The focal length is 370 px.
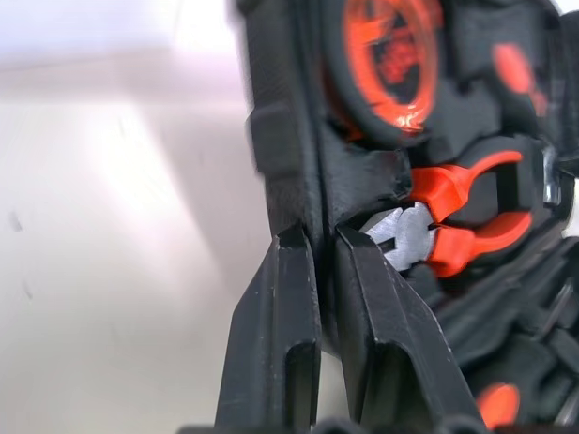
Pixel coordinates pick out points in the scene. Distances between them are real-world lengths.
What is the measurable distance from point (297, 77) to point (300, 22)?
0.52 inches

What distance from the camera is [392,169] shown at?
113 millimetres

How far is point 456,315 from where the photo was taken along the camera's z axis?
0.117m

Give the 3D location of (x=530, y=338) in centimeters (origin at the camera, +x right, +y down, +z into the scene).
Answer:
(8.5, 4.3, 13.0)

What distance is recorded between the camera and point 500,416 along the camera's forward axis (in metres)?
0.110

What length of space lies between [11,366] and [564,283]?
0.642 feet

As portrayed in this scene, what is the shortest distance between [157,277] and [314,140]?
0.081 meters

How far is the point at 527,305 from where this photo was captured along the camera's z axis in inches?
5.29

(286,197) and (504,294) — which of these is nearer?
(286,197)

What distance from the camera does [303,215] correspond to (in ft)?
0.307

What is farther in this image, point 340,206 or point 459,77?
point 459,77

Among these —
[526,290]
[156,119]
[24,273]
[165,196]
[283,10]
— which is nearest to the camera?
[283,10]

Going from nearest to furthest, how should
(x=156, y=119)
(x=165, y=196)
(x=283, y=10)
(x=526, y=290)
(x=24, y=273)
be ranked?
(x=283, y=10) < (x=24, y=273) < (x=526, y=290) < (x=165, y=196) < (x=156, y=119)

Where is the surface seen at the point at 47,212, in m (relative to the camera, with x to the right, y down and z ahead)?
(-0.089, -0.002, 0.135)

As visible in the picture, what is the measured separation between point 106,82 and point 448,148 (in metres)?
0.180

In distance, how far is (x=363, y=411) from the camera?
0.066 m

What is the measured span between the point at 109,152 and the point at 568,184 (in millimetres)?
214

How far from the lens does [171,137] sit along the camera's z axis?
7.53 inches

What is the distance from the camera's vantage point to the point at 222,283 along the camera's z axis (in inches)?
5.69

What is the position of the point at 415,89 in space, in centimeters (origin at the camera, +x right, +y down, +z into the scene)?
(3.9, -3.9, 11.3)

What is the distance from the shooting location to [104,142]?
6.72 inches

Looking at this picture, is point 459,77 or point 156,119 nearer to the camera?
point 459,77

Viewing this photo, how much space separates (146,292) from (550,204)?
173 millimetres
